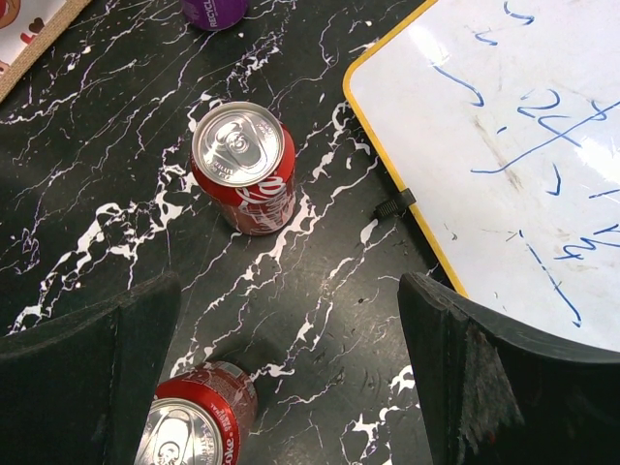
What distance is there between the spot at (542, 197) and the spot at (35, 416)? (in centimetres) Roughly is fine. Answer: 30 cm.
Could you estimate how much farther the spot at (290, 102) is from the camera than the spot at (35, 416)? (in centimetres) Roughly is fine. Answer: 29 cm.
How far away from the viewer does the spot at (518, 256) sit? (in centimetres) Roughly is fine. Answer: 28 cm.
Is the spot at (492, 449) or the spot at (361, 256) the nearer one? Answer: The spot at (492, 449).
